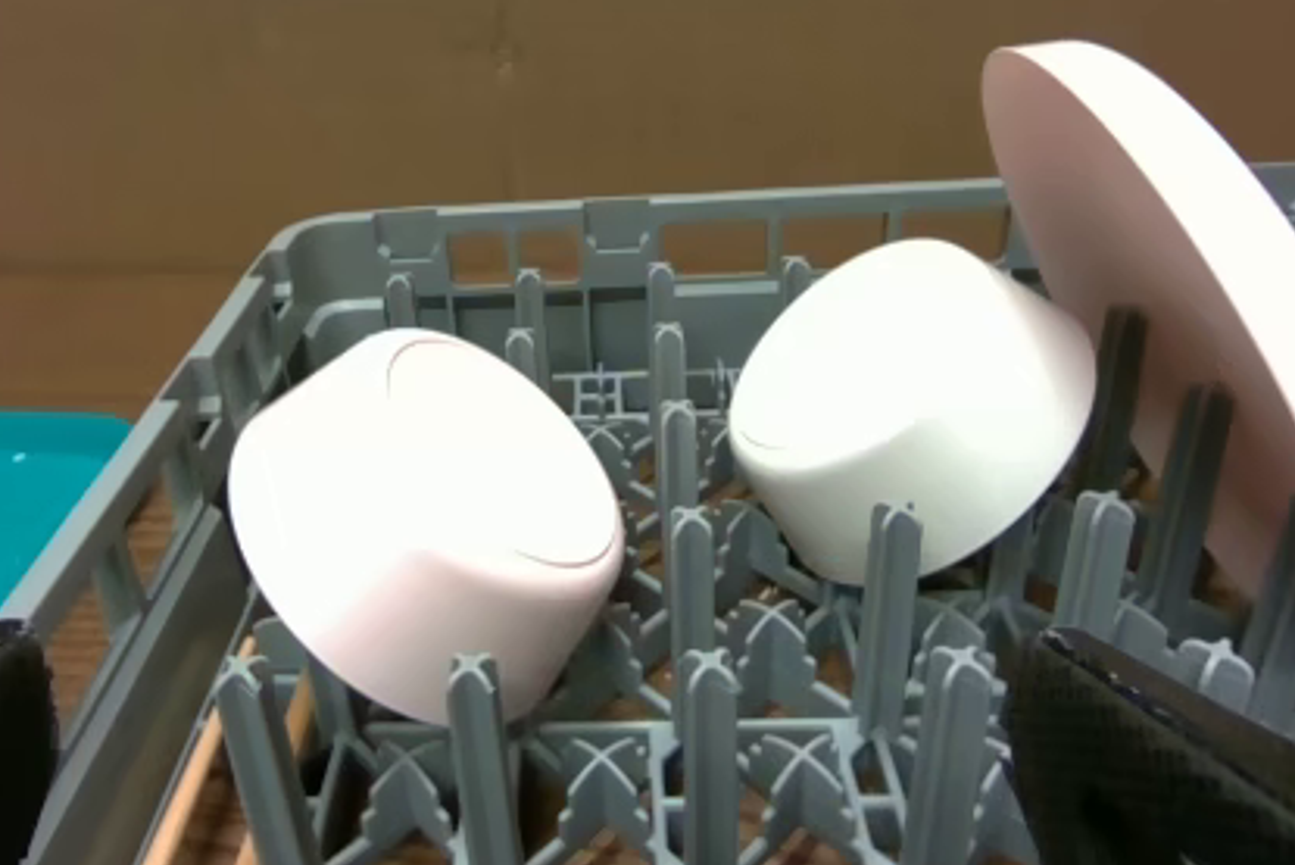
breadth of the small white cup at (909, 407) - 10.3 centimeters.
